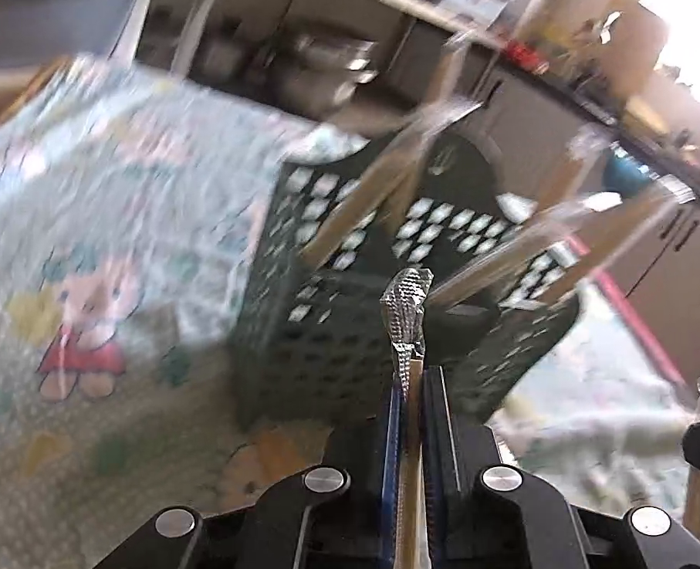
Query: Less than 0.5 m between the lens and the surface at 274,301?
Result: yes
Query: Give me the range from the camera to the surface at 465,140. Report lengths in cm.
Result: roughly 24.4 cm
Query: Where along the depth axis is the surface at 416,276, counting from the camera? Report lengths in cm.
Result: roughly 15.4 cm
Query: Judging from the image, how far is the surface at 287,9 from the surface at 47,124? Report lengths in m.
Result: roughly 0.999 m
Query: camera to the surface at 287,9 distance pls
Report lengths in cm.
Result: roughly 113.4 cm
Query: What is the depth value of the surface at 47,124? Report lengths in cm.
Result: roughly 34.3 cm
